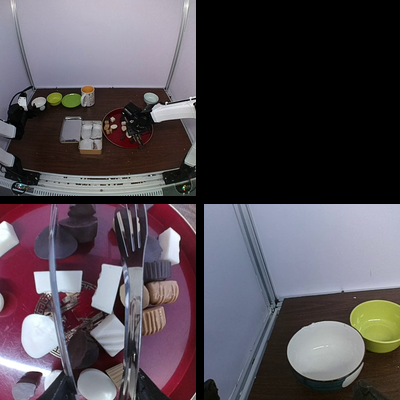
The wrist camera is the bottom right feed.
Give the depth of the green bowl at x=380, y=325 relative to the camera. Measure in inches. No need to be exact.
12 in
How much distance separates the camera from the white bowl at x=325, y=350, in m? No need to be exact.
0.27 m
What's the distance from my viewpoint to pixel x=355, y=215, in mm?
369 mm
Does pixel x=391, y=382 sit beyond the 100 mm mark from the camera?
Yep
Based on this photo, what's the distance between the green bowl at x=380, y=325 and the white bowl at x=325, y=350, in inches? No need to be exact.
5 in
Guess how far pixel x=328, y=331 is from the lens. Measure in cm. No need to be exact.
26 cm
